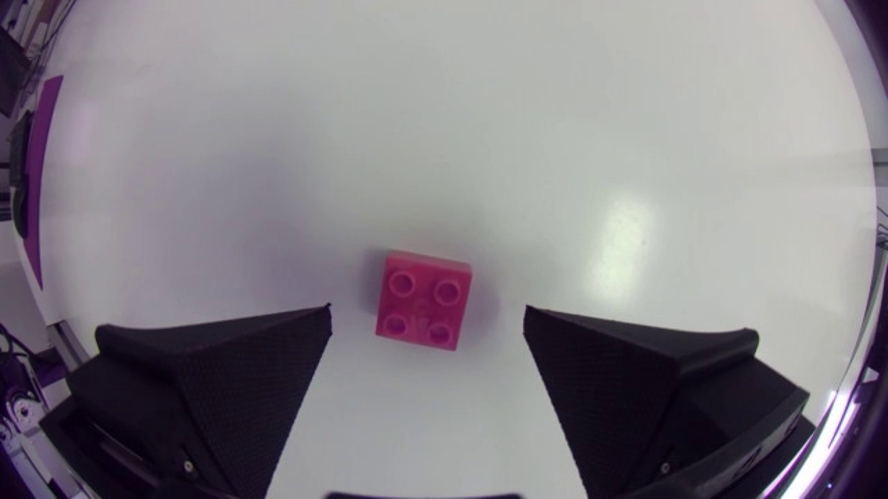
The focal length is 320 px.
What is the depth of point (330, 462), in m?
0.143
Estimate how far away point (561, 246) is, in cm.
12.5
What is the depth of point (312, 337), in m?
0.090
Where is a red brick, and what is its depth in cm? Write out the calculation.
Position in the image: (423, 301)
Endpoints: (380, 291), (465, 308)
Apparent size = sqrt((465 - 380)**2 + (308 - 291)**2) = 87 px
Physical size ~ 3.1 cm
Depth = focal length * physical size / apparent size = 320 * 3.1 / 87 = 11.4 cm
